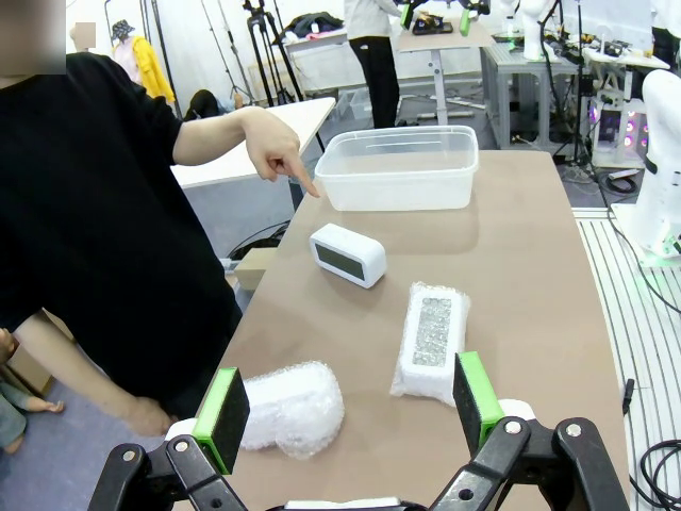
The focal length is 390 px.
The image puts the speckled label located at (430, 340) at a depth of 48.0 centimeters.
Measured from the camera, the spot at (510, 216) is 70.7 centimeters away.
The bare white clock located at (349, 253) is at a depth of 61.4 centimeters.
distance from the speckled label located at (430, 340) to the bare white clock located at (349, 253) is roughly 20.3 centimeters
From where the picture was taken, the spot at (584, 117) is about 206.1 centimeters away.
